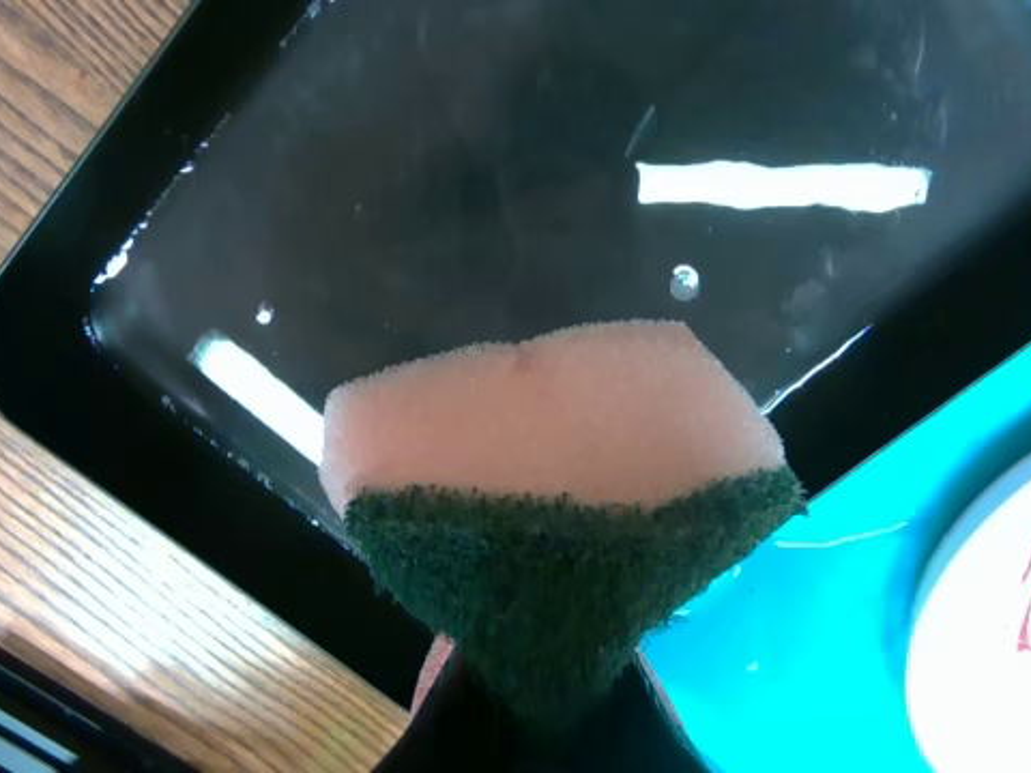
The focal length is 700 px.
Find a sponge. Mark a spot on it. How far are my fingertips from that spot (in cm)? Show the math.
Where the fingertips would meet: at (532, 634), depth: about 9.5 cm
Sponge: at (559, 479), depth: about 6.8 cm
Forward = object depth - fingertip depth = 6.8 - 9.5 = -2.7 cm
Right of the fingertips: about 0.3 cm
Down from the fingertips: about -2.5 cm
Total distance = sqrt(forward^2 + right^2 + down^2) = sqrt((-2.7)^2 + 0.3^2 + (-2.5)^2) = 3.7 cm
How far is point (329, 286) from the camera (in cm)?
20.5
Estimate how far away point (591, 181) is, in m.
0.193
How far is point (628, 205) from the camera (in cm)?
19.5
